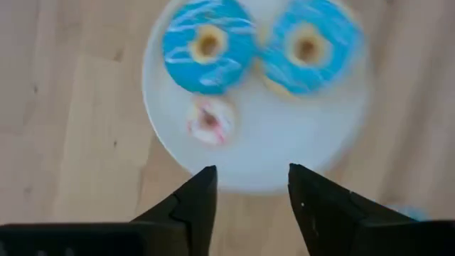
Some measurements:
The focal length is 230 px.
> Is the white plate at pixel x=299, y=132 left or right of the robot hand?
right
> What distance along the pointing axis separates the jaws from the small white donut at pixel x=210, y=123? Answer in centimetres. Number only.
9.4
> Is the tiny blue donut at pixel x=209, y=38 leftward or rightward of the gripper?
left
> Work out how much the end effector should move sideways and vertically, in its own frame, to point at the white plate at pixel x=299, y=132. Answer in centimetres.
right 5.5 / down 2.0
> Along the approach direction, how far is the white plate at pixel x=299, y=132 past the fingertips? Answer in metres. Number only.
0.106
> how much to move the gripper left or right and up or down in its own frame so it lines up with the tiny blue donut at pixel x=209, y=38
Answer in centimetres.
left 2.6 / up 6.1
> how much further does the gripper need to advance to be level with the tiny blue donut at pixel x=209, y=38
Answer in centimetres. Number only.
10.0
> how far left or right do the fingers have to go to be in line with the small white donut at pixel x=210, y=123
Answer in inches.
left 1.0
